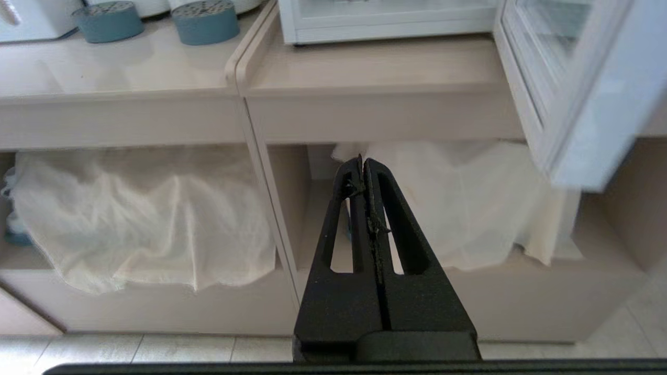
The z-distance from the camera to the surface at <158, 209> is 32.1 in.
As for the surface at <168, 122> and the surface at <235, 321>, the farther away is the surface at <235, 321>.
Weighing the surface at <414, 149> against the surface at <408, 115> for camera distance, the nearer is the surface at <408, 115>.
The surface at <128, 338> sits 44.8 in from the camera.
The distance from the surface at <158, 209> to the surface at <168, 122> is 13.6 in.
